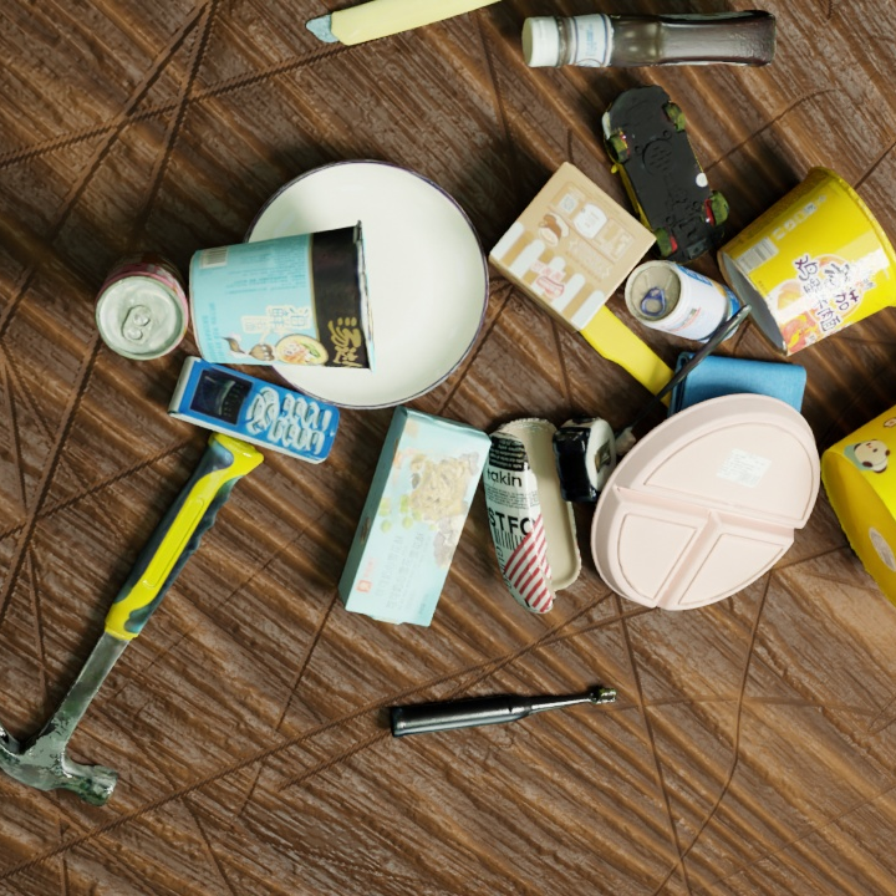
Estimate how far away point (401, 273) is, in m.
0.875
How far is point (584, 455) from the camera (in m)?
0.960
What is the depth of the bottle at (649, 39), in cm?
89.4
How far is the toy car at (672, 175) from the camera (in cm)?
94.7
